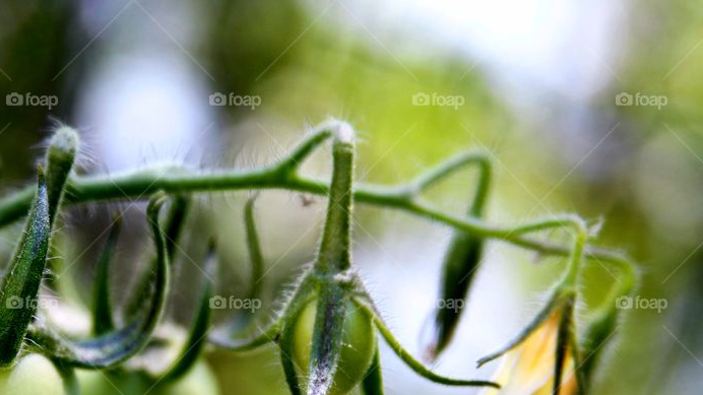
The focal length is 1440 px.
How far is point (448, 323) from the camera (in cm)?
23.9
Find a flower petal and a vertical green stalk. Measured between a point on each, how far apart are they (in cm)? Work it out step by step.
Flower petal: pixel (526, 373), depth ≈ 22.6 cm
Vertical green stalk: pixel (338, 205), depth ≈ 20.6 cm
Gap in the image plane ≈ 4.0 cm
Depth gap = 22.6 - 20.6 = 2.0 cm
Total distance = sqrt(gap in the image plane^2 + depth gap^2) = sqrt(4.0^2 + 2.0^2) = 4.5 cm
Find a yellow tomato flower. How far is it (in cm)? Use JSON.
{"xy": [528, 387], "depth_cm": 22.6}
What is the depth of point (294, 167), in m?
0.227
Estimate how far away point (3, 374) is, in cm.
20.5
